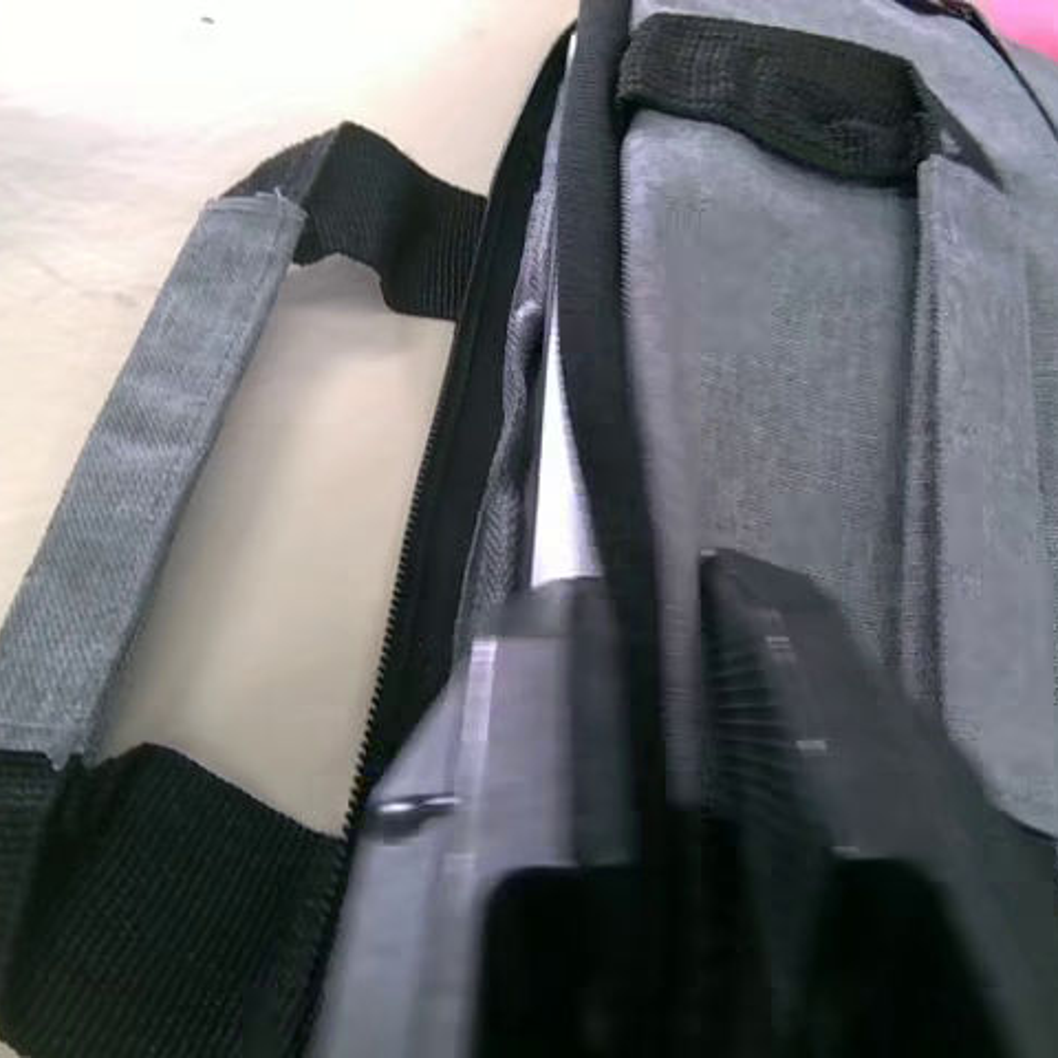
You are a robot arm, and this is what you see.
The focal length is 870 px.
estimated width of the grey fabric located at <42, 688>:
1.5 centimeters
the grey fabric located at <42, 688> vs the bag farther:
the bag
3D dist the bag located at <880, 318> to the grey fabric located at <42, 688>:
12.1 centimeters
